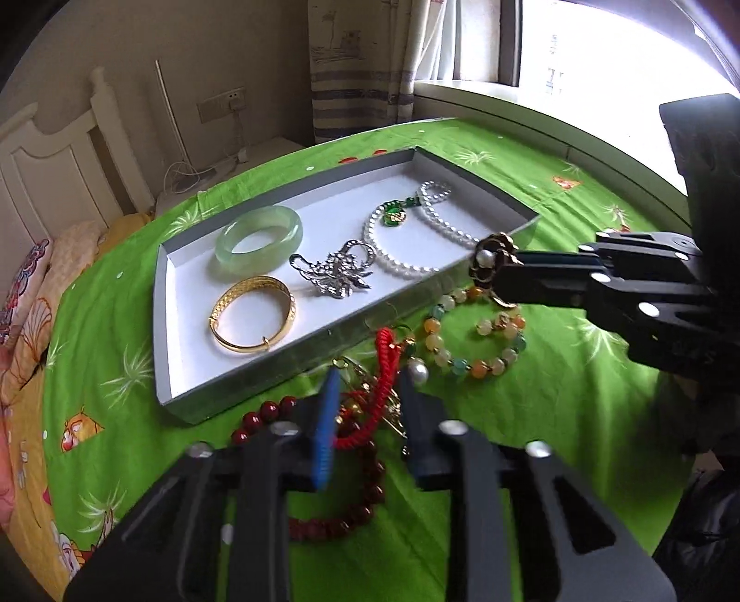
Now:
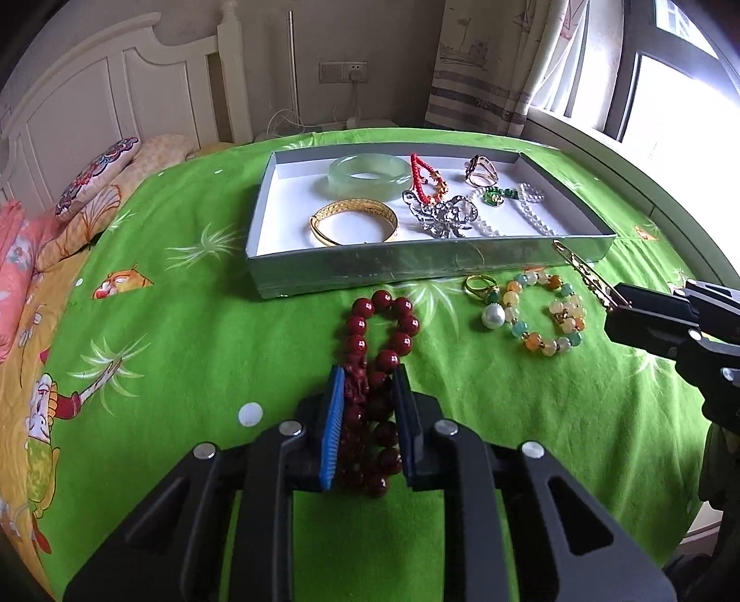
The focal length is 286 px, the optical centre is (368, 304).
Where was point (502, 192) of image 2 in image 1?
[403, 204]
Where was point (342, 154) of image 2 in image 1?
[227, 221]
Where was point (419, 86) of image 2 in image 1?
[300, 94]
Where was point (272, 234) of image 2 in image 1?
[180, 347]
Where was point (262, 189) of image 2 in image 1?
[155, 302]
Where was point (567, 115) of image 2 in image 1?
[456, 77]
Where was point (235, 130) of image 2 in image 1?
[135, 199]
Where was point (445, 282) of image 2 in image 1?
[357, 347]
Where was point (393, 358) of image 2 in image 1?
hidden
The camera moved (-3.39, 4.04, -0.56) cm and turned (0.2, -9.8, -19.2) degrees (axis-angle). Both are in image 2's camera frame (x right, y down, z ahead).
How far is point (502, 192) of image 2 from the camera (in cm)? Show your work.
In image 1: (403, 204)
Lens distortion: too large to triangulate
Estimated depth ≈ 25.0 cm
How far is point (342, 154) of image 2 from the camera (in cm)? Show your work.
In image 1: (227, 221)
Lens distortion: too large to triangulate
Estimated depth ≈ 25.7 cm
